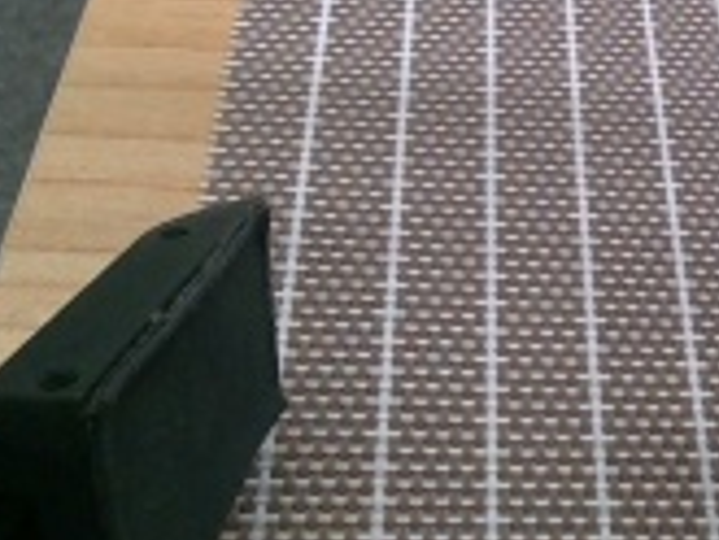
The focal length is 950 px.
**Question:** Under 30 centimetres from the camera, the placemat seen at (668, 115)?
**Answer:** yep

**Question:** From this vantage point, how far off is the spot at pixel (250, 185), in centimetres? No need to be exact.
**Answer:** roughly 13 centimetres

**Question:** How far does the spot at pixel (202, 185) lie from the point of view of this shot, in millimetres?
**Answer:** roughly 131 millimetres

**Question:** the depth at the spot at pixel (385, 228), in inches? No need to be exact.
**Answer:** roughly 5 inches

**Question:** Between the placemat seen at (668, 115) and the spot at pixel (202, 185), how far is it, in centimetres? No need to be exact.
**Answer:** roughly 7 centimetres

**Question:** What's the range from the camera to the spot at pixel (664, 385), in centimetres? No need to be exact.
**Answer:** roughly 11 centimetres

